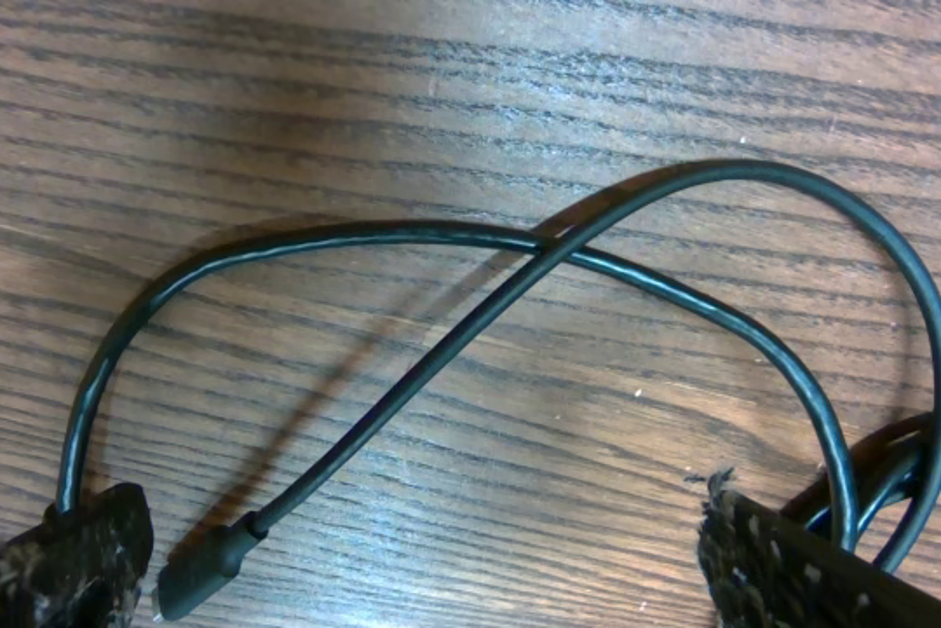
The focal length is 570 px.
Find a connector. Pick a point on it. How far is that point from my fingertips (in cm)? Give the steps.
Where the fingertips would meet: pixel (425, 516), depth ~ 9.5 cm
Connector: pixel (203, 569), depth ~ 12.9 cm
Ahead = object depth - fingertip depth = 12.9 - 9.5 = 3.4 cm
Right of the fingertips ~ -5.2 cm
Down from the fingertips ~ 2.5 cm
Straight-line distance = sqrt(ahead**2 + right**2 + down**2) = sqrt(3.4**2 + (-5.2)**2 + 2.5**2) = 6.7 cm
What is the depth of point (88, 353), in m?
0.118
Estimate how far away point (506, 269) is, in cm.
11.9
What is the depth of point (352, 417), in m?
0.128
